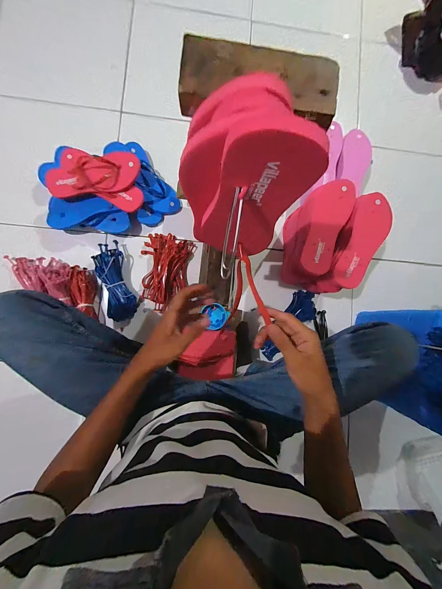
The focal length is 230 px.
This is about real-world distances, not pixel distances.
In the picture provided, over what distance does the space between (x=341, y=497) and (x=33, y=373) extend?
505 millimetres

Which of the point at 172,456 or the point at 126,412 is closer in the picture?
the point at 172,456

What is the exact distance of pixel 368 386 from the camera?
16.53 inches

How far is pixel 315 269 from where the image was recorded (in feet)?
1.827

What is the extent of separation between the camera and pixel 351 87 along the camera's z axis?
0.830 m

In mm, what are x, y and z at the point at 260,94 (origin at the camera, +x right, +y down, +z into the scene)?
(28, -140, 164)

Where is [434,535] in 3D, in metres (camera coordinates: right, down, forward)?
(0.588, 0.664, 0.646)

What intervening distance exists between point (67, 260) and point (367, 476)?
3.661ft

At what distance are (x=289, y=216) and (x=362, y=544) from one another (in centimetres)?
71.9

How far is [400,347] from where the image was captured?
41.0 cm

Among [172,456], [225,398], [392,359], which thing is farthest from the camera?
[225,398]

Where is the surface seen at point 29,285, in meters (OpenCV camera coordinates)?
(-0.516, -0.025, 0.632)

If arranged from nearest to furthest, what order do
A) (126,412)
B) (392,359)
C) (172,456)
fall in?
(172,456), (126,412), (392,359)

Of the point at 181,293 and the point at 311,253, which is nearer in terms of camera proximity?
the point at 181,293

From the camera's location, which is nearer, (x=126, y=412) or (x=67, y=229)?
(x=126, y=412)

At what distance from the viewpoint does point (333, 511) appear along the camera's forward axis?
325 millimetres

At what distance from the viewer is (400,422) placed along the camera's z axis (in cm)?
71.8

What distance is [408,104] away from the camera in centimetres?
86.2

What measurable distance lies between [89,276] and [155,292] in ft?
0.634

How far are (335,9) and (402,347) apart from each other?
1432 mm

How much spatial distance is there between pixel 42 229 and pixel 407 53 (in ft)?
4.470

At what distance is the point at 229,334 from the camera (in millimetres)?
643

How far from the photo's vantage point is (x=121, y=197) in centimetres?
65.2
